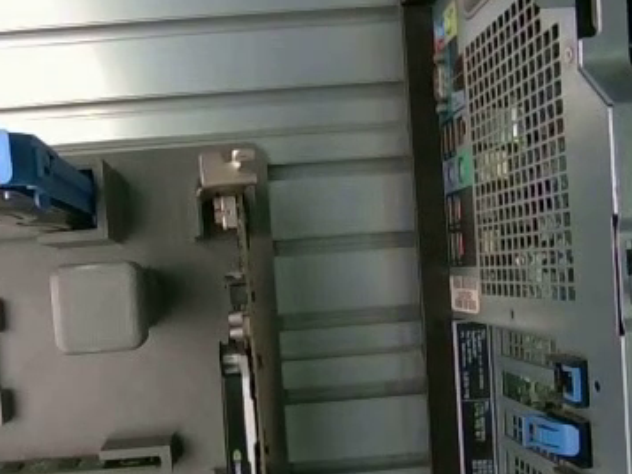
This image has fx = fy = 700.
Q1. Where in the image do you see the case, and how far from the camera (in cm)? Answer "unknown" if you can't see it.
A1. [524, 218], 27.3 cm

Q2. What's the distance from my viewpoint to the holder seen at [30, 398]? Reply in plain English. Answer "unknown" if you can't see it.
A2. 34.3 cm or so.

